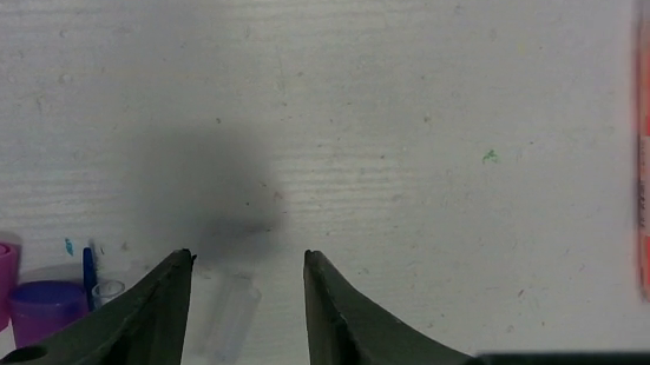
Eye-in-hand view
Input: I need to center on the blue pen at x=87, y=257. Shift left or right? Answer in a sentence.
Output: For alignment with the blue pen at x=87, y=257, the direction of travel is left.
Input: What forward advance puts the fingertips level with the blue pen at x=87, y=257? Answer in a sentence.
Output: The axial distance from the jaws to the blue pen at x=87, y=257 is 6 millimeters.
